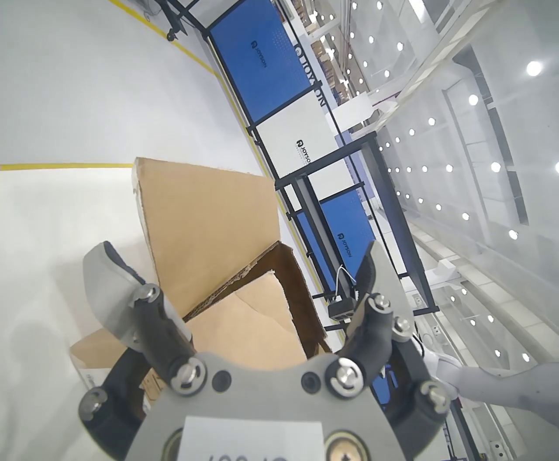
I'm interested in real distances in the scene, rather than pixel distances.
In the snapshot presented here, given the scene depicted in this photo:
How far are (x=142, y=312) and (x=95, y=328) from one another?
0.218 metres

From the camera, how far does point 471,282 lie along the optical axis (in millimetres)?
4644

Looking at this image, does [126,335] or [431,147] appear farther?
[431,147]

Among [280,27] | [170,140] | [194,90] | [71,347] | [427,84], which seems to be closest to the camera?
[71,347]

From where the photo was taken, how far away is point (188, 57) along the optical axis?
2.205 m

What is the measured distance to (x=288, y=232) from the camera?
322.4 cm

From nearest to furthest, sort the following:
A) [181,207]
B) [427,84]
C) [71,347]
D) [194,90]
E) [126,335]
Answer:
[126,335]
[181,207]
[71,347]
[194,90]
[427,84]

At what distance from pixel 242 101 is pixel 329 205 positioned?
1949mm

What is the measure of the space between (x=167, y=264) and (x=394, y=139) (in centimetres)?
744.4

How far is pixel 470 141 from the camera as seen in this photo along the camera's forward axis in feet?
13.500

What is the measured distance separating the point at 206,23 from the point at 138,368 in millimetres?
4123

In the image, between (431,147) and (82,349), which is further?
(431,147)

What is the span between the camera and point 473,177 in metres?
4.314

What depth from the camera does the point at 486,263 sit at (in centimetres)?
449.3

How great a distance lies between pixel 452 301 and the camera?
4953mm

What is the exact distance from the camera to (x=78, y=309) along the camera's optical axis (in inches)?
8.58

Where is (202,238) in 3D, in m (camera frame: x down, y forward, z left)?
(0.003, 0.184, 0.057)

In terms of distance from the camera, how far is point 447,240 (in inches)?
213.39

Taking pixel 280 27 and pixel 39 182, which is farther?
pixel 280 27

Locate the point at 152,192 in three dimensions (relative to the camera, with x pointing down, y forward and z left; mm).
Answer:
(-27, 131, 72)

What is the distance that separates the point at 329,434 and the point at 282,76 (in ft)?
11.248

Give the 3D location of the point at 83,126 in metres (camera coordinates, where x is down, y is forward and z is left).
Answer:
(-0.508, 0.924, 0.865)

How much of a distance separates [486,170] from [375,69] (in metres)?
3.391
